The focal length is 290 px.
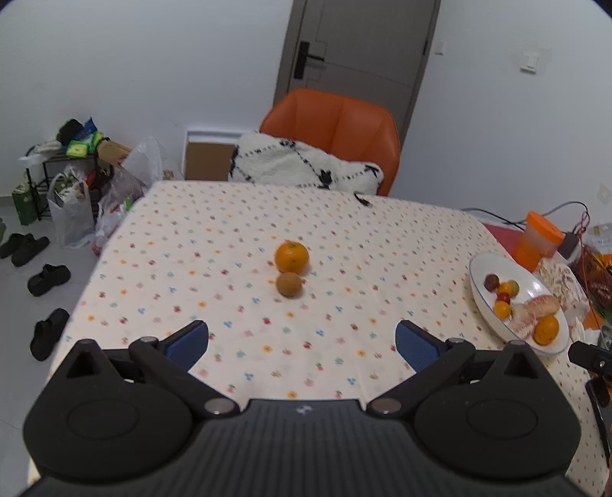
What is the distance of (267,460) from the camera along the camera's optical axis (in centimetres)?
4.3

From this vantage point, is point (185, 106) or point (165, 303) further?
point (185, 106)

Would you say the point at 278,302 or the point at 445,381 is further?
the point at 278,302

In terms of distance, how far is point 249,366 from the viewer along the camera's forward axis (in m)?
0.21

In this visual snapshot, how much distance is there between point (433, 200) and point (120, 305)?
58.56 inches

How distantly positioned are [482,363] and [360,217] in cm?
38.9

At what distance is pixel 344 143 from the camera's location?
875 mm

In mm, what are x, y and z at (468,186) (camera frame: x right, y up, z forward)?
(758, 320, 1135)

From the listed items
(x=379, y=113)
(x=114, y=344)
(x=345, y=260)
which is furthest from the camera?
(x=379, y=113)

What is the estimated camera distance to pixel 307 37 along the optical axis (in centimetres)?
117.9

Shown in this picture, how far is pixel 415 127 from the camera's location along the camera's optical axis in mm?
1509

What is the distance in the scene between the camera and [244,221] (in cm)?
38.2

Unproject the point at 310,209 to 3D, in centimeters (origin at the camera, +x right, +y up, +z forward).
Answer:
(0.9, 7.3, 44.5)

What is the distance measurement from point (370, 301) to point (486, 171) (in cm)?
108.9

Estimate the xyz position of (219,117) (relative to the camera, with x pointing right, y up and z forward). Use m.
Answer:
(-0.468, 0.758, 1.392)

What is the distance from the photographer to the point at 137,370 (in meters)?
0.08

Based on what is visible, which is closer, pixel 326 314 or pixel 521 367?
pixel 521 367

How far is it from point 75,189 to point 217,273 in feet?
4.42

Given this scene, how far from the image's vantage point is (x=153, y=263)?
28.3 centimetres

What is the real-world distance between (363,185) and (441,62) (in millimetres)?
1136

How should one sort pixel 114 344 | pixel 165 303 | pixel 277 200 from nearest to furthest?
pixel 114 344, pixel 165 303, pixel 277 200

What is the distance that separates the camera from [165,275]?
0.27 metres

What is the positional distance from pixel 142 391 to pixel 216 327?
18.7 centimetres
